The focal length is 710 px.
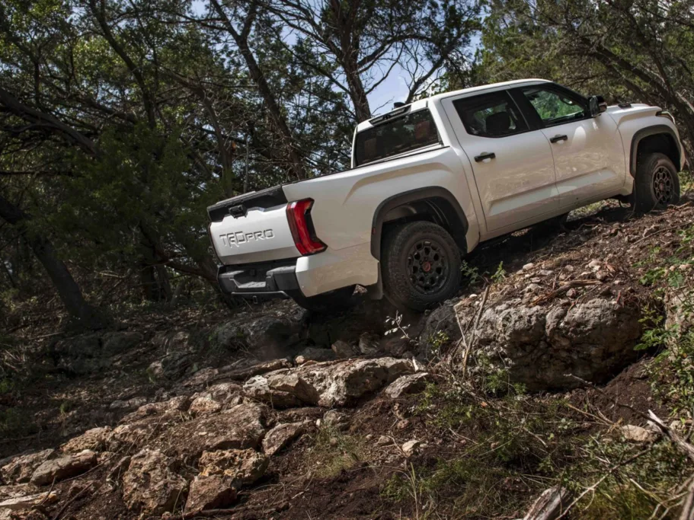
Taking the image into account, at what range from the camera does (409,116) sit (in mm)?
7114

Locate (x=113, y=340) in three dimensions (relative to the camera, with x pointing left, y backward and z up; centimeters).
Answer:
(272, -835, -94)

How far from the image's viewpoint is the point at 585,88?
50.9 ft

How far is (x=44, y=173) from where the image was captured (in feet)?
35.1

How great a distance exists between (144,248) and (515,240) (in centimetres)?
435

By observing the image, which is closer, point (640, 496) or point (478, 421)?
point (640, 496)

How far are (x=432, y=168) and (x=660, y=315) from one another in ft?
8.10

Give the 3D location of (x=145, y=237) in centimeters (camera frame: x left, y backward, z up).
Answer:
(242, -857, 27)

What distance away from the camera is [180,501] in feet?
13.5

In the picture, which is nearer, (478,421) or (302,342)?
(478,421)

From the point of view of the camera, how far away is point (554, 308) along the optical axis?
488 cm

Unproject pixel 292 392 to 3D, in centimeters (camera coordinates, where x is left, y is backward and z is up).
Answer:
(40, -519, -96)

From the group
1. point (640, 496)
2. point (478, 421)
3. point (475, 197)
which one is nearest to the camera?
point (640, 496)

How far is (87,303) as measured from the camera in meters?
9.51

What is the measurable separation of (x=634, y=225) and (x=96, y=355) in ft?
19.3

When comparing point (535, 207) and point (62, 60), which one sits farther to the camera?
point (62, 60)

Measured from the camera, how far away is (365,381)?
4.96 metres

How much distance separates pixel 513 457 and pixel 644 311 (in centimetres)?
128

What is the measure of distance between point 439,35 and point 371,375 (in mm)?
7798

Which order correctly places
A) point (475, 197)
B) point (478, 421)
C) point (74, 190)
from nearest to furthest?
point (478, 421) → point (475, 197) → point (74, 190)

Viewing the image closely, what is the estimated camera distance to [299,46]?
1104 centimetres

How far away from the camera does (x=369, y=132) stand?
7.55 meters

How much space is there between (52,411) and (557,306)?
4.60 meters
